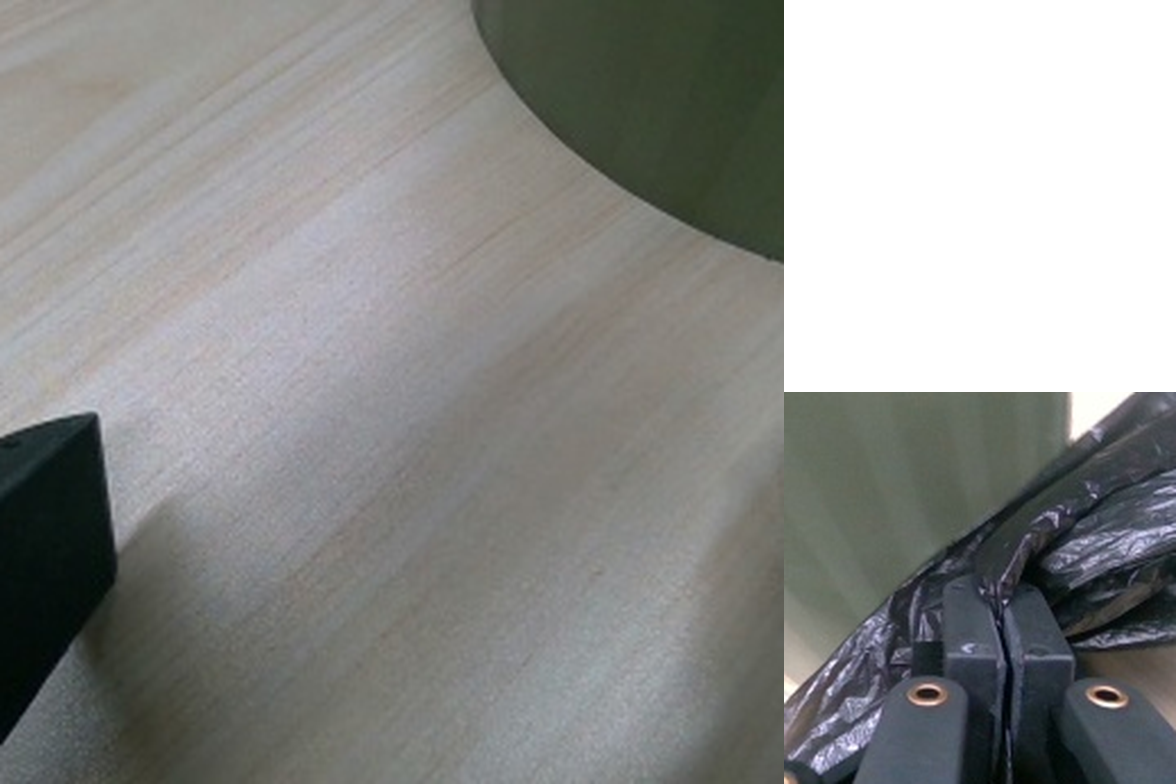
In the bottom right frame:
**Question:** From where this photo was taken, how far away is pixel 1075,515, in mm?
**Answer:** 108 millimeters.

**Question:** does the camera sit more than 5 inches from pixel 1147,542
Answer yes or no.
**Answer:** No.

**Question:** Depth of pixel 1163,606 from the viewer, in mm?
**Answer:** 123 millimeters.

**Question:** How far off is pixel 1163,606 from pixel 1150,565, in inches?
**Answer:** 0.7 inches.

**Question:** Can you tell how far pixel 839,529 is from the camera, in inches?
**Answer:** 5.8 inches.

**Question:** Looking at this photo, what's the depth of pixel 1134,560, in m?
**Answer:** 0.104 meters.

